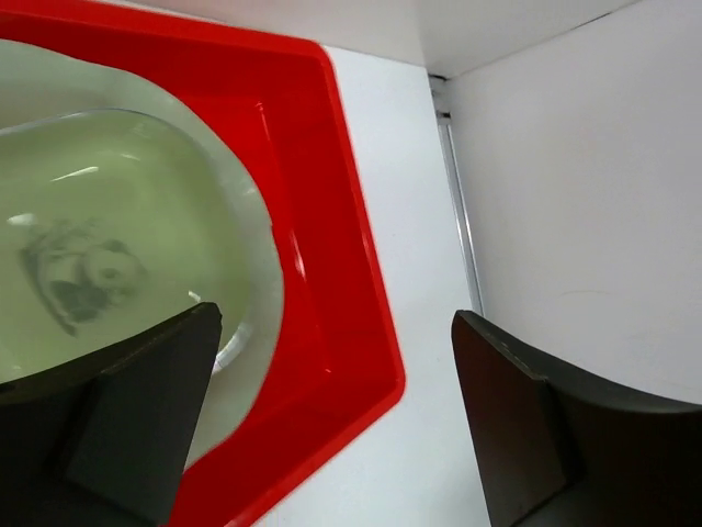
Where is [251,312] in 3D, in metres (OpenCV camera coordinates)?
(-0.064, 0.029, 0.277)

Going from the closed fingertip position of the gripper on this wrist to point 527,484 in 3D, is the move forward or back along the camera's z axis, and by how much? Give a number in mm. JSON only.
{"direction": "back", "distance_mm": 63}

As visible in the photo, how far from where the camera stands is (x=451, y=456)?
0.547 metres

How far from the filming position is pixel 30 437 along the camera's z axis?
0.064m

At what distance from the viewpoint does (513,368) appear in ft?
0.303

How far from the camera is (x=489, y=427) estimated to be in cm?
10.9

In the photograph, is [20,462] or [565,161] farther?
[565,161]

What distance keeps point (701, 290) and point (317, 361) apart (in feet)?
1.585

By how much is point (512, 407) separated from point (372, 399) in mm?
265

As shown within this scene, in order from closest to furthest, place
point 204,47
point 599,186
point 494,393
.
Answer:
point 494,393
point 204,47
point 599,186

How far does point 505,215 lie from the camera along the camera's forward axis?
66.5 centimetres

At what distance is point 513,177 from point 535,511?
62.4 centimetres

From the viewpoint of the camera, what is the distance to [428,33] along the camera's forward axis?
1.536 ft

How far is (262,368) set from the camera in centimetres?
27.2

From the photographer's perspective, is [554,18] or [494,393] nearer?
[494,393]

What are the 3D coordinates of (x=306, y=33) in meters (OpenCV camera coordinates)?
(-0.042, -0.222, 0.407)

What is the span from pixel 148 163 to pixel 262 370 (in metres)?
0.140

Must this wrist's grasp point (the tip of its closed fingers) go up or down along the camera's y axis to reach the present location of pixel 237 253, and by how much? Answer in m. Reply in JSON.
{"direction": "up", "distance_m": 0.026}

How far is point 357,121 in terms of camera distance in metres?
0.468

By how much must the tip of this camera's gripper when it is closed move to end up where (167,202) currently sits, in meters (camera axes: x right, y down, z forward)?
(-0.101, -0.054, 0.101)

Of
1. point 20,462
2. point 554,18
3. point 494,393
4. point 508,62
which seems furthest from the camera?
point 508,62

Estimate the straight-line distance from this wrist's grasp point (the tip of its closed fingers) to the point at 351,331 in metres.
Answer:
0.227

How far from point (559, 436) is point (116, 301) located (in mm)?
240

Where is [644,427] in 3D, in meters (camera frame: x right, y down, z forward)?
(0.036, 0.019, 0.052)

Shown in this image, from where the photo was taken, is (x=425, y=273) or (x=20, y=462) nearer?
(x=20, y=462)

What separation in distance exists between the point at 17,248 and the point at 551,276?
2.071ft

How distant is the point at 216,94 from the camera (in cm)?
33.4
